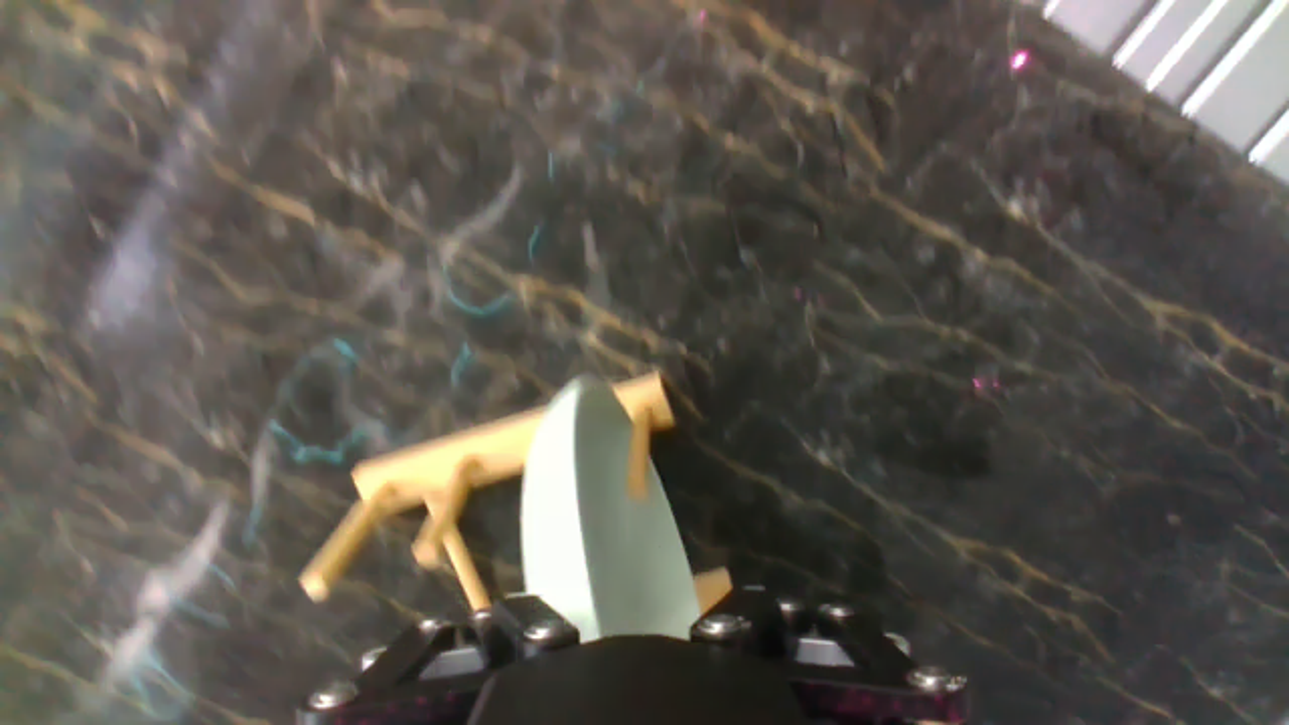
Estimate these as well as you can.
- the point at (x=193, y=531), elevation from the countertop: 0 mm
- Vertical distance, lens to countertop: 408 mm
